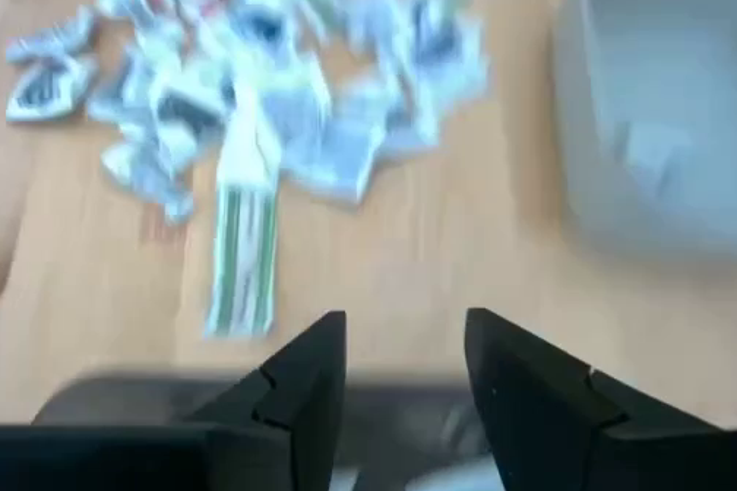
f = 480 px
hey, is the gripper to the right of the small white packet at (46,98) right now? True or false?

True

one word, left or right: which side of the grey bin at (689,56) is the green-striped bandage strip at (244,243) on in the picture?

left

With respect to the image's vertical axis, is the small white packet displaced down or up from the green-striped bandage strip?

up

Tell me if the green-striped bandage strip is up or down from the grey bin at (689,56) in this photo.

down

